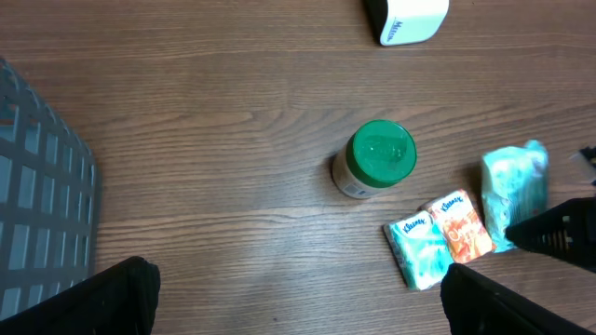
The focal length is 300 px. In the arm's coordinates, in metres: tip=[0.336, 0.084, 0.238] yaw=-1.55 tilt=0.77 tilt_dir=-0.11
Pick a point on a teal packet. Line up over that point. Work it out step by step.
Teal packet: pixel (419, 245)
Going straight down, the gripper lands at: (268, 266)
Offset right in the picture ≈ 0.161 m
Offset up in the picture ≈ 0.023 m
Picture right, in the arm's axes = (cos(yaw), sin(yaw)) = (cos(-1.55), sin(-1.55)) = (0.021, -1.000)
Picture up, in the arm's axes = (-sin(yaw), cos(yaw)) = (1.000, 0.021)
Move = offset right · picture right + offset up · picture up = 0.161 · (0.021, -1.000) + 0.023 · (1.000, 0.021) = (0.026, -0.161) m
New position = tip + move = (0.336, 0.084) + (0.026, -0.161) = (0.362, -0.077) m
Length of the move = √(0.026² + (-0.161)²) = 0.163 m
Lined up before moving (within 0.02 m)? 0.163 ≥ 0.02, so no
